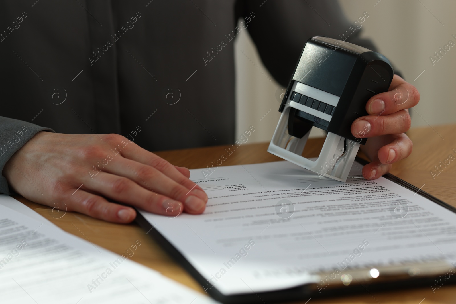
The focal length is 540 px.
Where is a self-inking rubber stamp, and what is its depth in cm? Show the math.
Pixel: (329, 103)
Opposite edges: (302, 166), (354, 44)
Size in pixels = √((354 − 302)² + (166 − 44)²) = 133 px
Physical size ≈ 9.0 cm
Depth = focal length × physical size ÷ size in pixels = 540 × 9.0 ÷ 133 = 36.5 cm
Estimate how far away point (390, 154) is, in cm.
39.0
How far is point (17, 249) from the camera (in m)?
0.29
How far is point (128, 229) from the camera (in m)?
0.32
